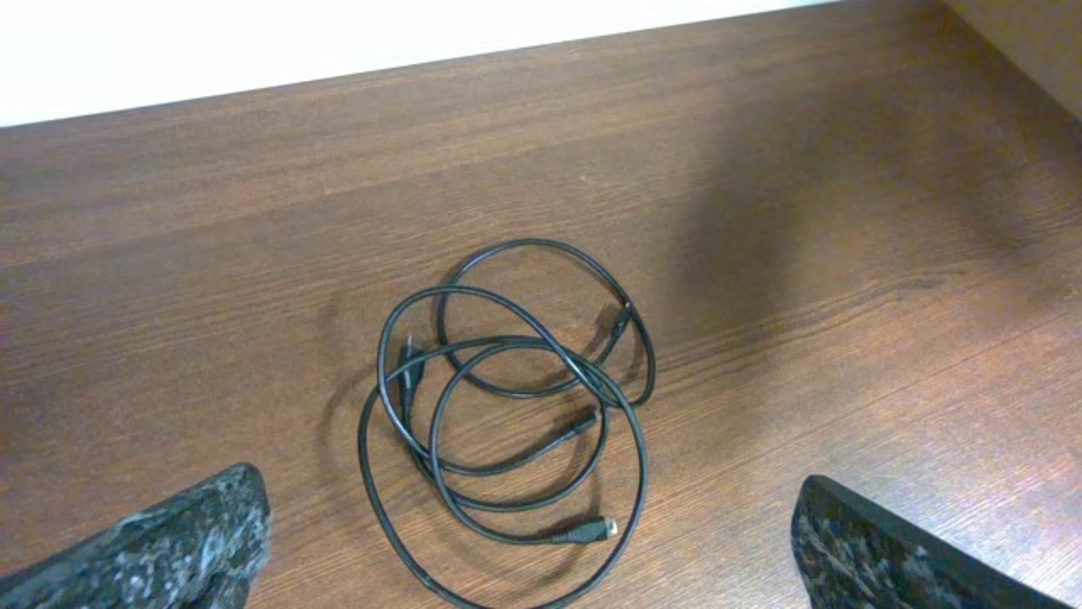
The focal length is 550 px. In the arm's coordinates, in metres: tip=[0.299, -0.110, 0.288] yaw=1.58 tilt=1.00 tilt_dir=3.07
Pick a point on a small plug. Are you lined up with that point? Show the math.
Small plug: pixel (599, 530)
Where the gripper would land, going straight down: (476, 594)
Gap right in the image ~ 0.080 m
Gap up in the image ~ 0.040 m
Image right, in the arm's axes = (cos(yaw), sin(yaw)) = (cos(1.58), sin(1.58)) = (-0.009, 1.000)
Image up, in the arm's axes = (-sin(yaw), cos(yaw)) = (-1.000, -0.009)
Move = gap right * image right + gap up * image up = 0.080 * (-0.009, 1.000) + 0.040 * (-1.000, -0.009) = (-0.041, 0.080) m
Goal = tip + move = (0.299, -0.110) + (-0.041, 0.080) = (0.258, -0.030) m
Distance to move = sqrt((-0.041)**2 + 0.080**2) = 0.090 m
Lined up (within 0.02 m)? 0.090 >= 0.02, so no
